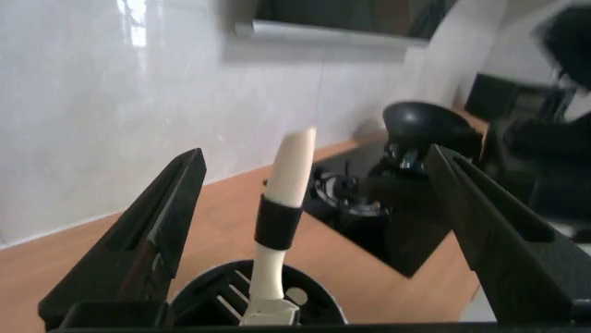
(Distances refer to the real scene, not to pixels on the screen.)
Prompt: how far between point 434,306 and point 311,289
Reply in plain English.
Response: ~35 cm

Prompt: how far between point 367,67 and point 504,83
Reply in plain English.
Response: ~82 cm

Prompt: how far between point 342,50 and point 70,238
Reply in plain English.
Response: ~74 cm

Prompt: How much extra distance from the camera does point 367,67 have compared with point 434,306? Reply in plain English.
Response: It's 42 cm deeper.

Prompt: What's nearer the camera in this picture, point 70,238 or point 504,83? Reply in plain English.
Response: Point 70,238 is nearer the lens.

